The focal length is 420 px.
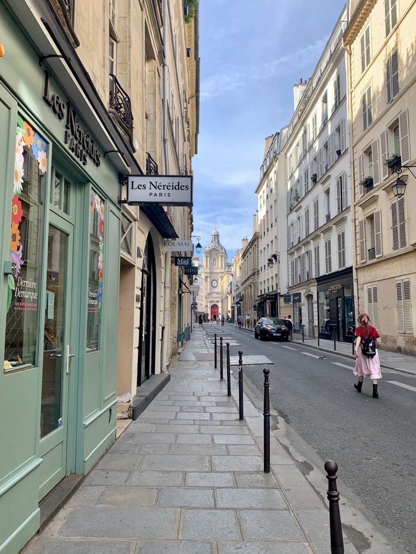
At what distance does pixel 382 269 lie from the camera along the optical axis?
19572 mm

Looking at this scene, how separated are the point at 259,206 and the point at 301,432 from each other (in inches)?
2066

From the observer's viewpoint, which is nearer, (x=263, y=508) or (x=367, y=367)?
(x=263, y=508)

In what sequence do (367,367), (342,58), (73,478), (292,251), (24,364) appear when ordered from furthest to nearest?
1. (292,251)
2. (342,58)
3. (367,367)
4. (73,478)
5. (24,364)

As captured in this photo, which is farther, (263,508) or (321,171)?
(321,171)

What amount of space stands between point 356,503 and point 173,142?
12.3m

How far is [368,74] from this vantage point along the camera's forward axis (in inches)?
847

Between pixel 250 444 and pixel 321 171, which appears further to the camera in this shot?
pixel 321 171

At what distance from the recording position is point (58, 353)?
413 centimetres

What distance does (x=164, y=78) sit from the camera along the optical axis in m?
10.7

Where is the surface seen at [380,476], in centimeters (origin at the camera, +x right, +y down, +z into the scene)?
(187, 217, 453)

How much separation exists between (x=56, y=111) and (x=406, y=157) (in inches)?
676

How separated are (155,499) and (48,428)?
118 centimetres

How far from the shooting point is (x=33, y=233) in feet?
10.9

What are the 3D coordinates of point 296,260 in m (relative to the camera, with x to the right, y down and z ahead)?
(7.73, -1.44, 36.47)

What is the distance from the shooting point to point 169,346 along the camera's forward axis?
45.5 feet

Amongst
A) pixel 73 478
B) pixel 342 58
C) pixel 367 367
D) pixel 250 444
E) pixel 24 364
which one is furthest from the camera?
pixel 342 58

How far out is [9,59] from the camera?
2.83 metres

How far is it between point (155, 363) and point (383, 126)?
15990 millimetres

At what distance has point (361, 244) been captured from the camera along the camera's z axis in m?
22.1

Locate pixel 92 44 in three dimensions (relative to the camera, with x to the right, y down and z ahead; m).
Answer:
(-1.39, -2.79, 5.02)

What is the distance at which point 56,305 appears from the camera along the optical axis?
13.5 ft

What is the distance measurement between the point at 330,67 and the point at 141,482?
94.0 ft
